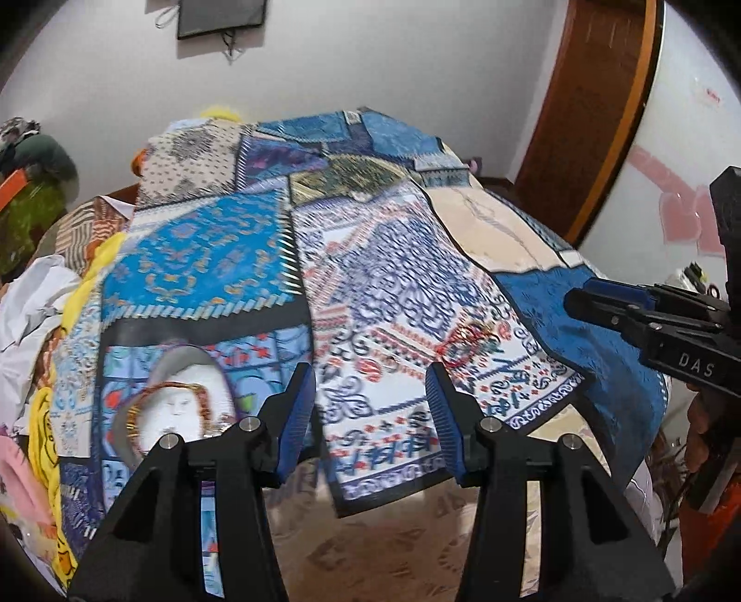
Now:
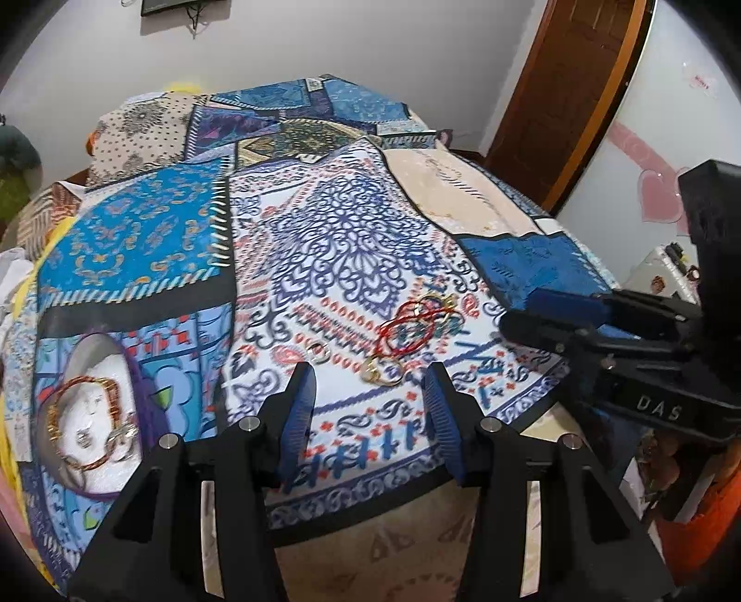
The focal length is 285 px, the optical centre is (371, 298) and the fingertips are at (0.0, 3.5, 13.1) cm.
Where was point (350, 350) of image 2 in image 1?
[415, 363]
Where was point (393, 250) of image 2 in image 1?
[444, 286]
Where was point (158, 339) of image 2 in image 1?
[239, 353]
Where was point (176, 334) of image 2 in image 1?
[256, 349]
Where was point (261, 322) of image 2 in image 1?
[344, 340]
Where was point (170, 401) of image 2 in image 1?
[253, 405]
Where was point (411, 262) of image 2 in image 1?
[458, 296]
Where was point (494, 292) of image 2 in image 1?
[523, 320]
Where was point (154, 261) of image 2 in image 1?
[227, 285]
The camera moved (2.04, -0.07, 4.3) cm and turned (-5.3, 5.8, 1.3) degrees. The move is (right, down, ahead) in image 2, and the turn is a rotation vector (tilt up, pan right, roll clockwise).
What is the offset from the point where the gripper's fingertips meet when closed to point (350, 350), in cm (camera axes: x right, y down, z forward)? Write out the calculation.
Match in image 1: (415, 363)
Lens distortion: small
With the camera's turn undone = (415, 363) rotated by (5.3, -5.8, -1.3) degrees = (386, 335)
Disparity in x = 386 - 350 = 36 px
Pixels from centre = 386 - 371 = 15 px
Depth = (focal length * move right - pixels from centre * move ahead) / disparity = (285 * 2.04 - 15 * 4.3) / 36 = (581.4 - 64.5) / 36 = 516.9 / 36 = 14.4 cm
Right of the camera = (x - centre x) * depth / focal length = (350 - 371) * 14.4 / 285 = -1.1 cm
Down from the camera = (y - centre y) * depth / focal length = (350 - 298) * 14.4 / 285 = 2.6 cm
Offset = (right, down, depth) - fingertips = (-1.1, 2.6, 14.4) - (0.0, 3.5, 13.1) = (-1.1, -0.9, 1.3) cm
If I closed now, would that point be between the fingertips? maybe
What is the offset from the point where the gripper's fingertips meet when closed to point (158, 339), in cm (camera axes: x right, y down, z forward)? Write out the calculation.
Match in image 1: (239, 353)
Lens distortion: too large to triangulate
Depth: about 15.0 cm
Right of the camera: about -14.3 cm
Down from the camera: about 2.7 cm
Offset = (right, down, depth) - fingertips = (-14.3, 2.7, 15.0) - (0.0, 3.5, 13.1) = (-14.3, -0.8, 1.9) cm
If I closed now, would that point be between the fingertips? no
